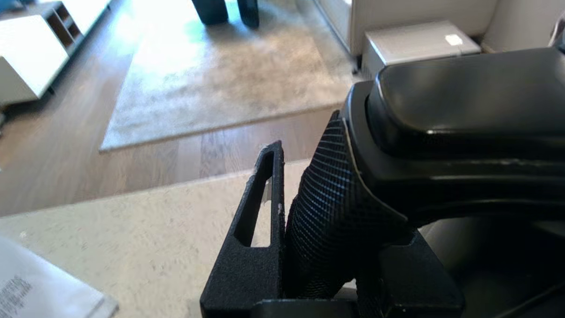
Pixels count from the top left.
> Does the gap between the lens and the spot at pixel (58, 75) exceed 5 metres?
No.
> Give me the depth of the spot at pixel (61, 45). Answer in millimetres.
That's 2292 millimetres.
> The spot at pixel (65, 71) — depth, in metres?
2.515 metres from the camera.
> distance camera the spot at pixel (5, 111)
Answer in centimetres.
I'd estimate 220.6 centimetres.
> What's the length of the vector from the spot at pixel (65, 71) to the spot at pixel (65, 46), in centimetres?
About 25.3 centimetres apart.
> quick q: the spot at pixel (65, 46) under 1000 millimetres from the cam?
No.
